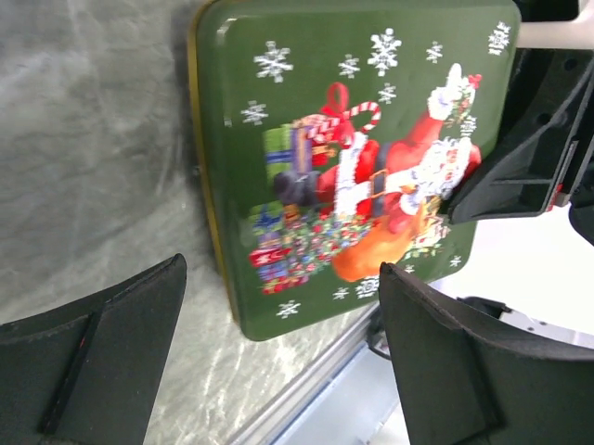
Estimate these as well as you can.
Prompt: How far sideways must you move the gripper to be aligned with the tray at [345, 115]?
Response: Right: 2.7 cm.

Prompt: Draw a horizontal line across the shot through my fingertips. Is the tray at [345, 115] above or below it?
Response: Above.

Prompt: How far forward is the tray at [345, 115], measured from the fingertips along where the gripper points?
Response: 5.8 cm.

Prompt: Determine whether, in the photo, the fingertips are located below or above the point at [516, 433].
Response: Above.

